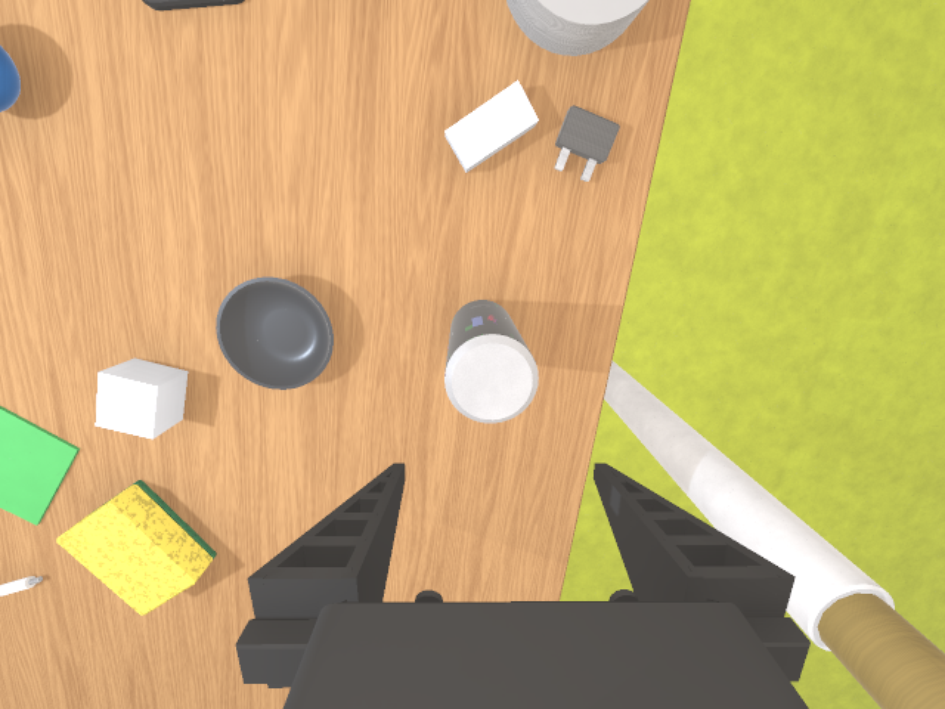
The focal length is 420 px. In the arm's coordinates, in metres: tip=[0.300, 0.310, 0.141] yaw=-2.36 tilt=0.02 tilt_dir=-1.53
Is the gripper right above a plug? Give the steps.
Plug: at (585, 139)
Going straight down, the gripper lands at: (484, 374)
Error right in the picture ≈ 0.079 m
Error up in the picture ≈ 0.141 m
Picture right, in the arm's axes = (cos(yaw), sin(yaw)) = (cos(-2.36), sin(-2.36)) = (-0.710, -0.704)
Picture up, in the arm's axes = (-sin(yaw), cos(yaw)) = (0.704, -0.710)
Move = error right * picture right + error up * picture up = 0.079 * (-0.710, -0.704) + 0.141 * (0.704, -0.710) = (0.043, -0.156) m
New position = tip + move = (0.300, 0.310) + (0.043, -0.156) = (0.343, 0.154) m
Distance to move = sqrt(0.043^2 + (-0.156)^2) = 0.162 m
Lined up (within 0.02 m)? 0.162 >= 0.02, so no
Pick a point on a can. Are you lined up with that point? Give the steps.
Can: at (488, 364)
Going straight down, the gripper lands at: (484, 374)
Error right in the picture ≈ 0.002 m
Error up in the picture ≈ 0.006 m
Picture right, in the arm's axes = (cos(yaw), sin(yaw)) = (cos(-2.36), sin(-2.36)) = (-0.710, -0.704)
Picture up, in the arm's axes = (-sin(yaw), cos(yaw)) = (0.704, -0.710)
Move = error right * picture right + error up * picture up = 0.002 * (-0.710, -0.704) + 0.006 * (0.704, -0.710) = (0.003, -0.006) m
New position = tip + move = (0.300, 0.310) + (0.003, -0.006) = (0.303, 0.304) m
Distance to move = sqrt(0.003^2 + (-0.006)^2) = 0.007 m
Lined up (within 0.02 m)? 0.007 < 0.02, so yes
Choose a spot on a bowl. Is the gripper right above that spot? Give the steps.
Bowl: at (275, 333)
Going straight down, the gripper lands at: (484, 374)
Error right in the picture ≈ -0.169 m
Error up in the picture ≈ -0.006 m (measured parallel to the ground, though from here the point appears above the landing spot)
Picture right, in the arm's axes = (cos(yaw), sin(yaw)) = (cos(-2.36), sin(-2.36)) = (-0.710, -0.704)
Picture up, in the arm's axes = (-sin(yaw), cos(yaw)) = (0.704, -0.710)
Move = error right * picture right + error up * picture up = -0.169 * (-0.710, -0.704) + (-0.006) * (0.704, -0.710) = (0.116, 0.123) m
New position = tip + move = (0.300, 0.310) + (0.116, 0.123) = (0.416, 0.433) m
Distance to move = sqrt(0.116^2 + 0.123^2) = 0.169 m
Lined up (within 0.02 m)? 0.169 >= 0.02, so no
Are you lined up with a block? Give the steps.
Block: at (492, 126)
Going straight down, the gripper lands at: (484, 374)
Error right in the picture ≈ 0.011 m
Error up in the picture ≈ 0.149 m
Picture right, in the arm's axes = (cos(yaw), sin(yaw)) = (cos(-2.36), sin(-2.36)) = (-0.710, -0.704)
Picture up, in the arm's axes = (-sin(yaw), cos(yaw)) = (0.704, -0.710)
Move = error right * picture right + error up * picture up = 0.011 * (-0.710, -0.704) + 0.149 * (0.704, -0.710) = (0.097, -0.114) m
New position = tip + move = (0.300, 0.310) + (0.097, -0.114) = (0.397, 0.196) m
Distance to move = sqrt(0.097^2 + (-0.114)^2) = 0.150 m
Lined up (within 0.02 m)? 0.150 >= 0.02, so no
